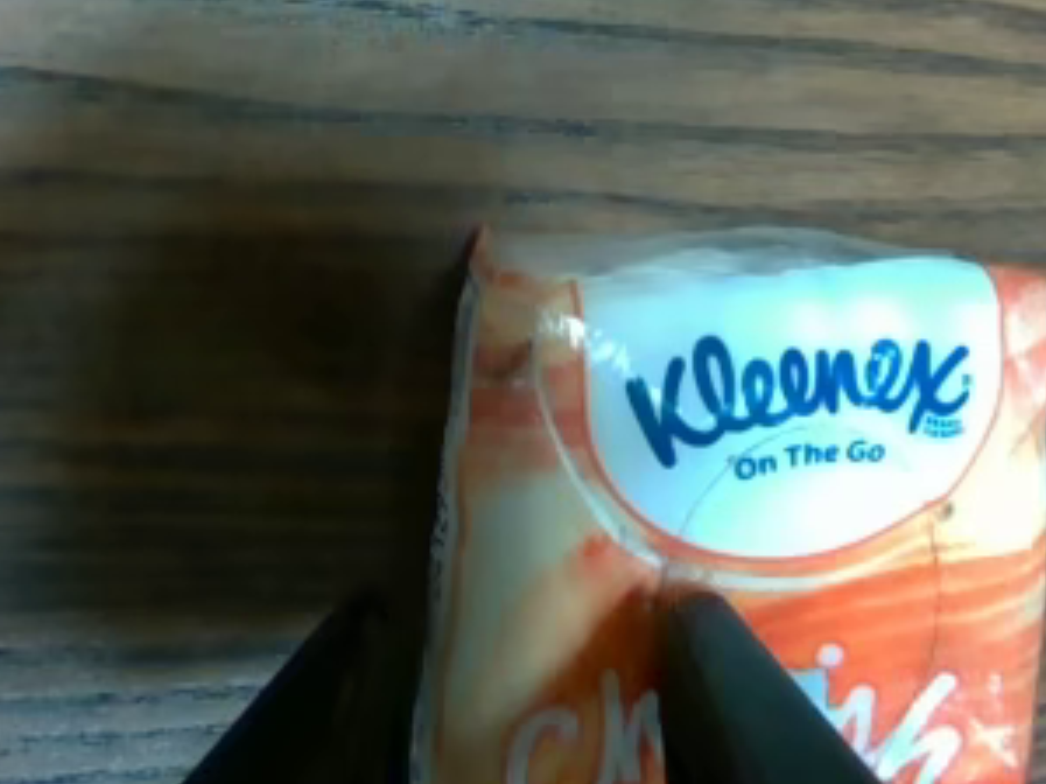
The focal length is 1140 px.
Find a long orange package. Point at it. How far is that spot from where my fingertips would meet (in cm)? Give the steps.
Where the fingertips would meet: pixel (543, 647), depth: about 9.5 cm
Long orange package: pixel (753, 407), depth: about 9.1 cm
Forward = object depth - fingertip depth = 9.1 - 9.5 = -0.4 cm
Right of the fingertips: about 1.7 cm
Down from the fingertips: about -2.1 cm
Total distance = sqrt(forward^2 + right^2 + down^2) = sqrt((-0.4)^2 + 1.7^2 + (-2.1)^2) = 2.7 cm
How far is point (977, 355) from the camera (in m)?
0.096
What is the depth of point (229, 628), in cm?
10.9
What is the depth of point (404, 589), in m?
0.112
